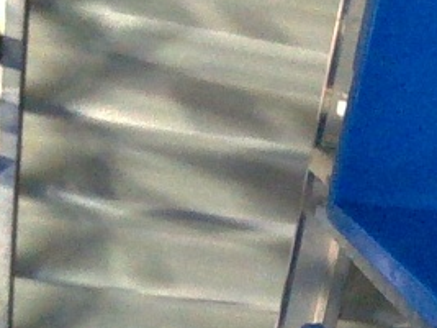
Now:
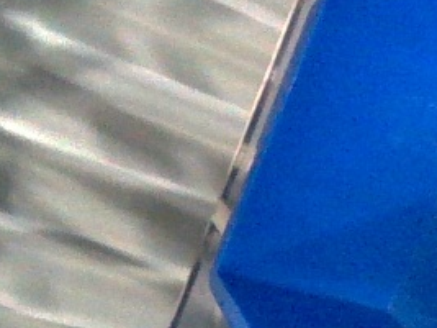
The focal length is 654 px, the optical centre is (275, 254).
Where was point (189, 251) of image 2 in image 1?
[291, 206]
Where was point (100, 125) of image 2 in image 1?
[185, 98]
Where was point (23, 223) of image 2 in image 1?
[130, 207]
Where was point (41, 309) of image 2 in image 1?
[161, 286]
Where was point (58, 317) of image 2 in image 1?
[176, 292]
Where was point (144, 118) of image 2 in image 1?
[225, 82]
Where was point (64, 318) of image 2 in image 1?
[183, 293]
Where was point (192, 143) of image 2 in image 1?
[275, 98]
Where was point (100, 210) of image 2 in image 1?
[198, 181]
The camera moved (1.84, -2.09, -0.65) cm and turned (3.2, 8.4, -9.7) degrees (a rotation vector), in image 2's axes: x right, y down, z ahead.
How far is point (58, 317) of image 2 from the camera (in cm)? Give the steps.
In image 1: (176, 292)
Lens distortion: small
Without the rotation = (176, 292) rotated by (-3.2, -8.4, 9.7) degrees = (66, 304)
Shift in y = 304 - 317 = -13 px
Pixels from centre = 304 - 254 = 50 px
Depth = (focal length * move down - pixels from centre * move ahead) / shift = (654 * (-2.09) - 50 * (-0.65)) / (-13) = (-1366.86 - (-32.5)) / (-13) = -1334.36 / (-13) = 102.6 cm
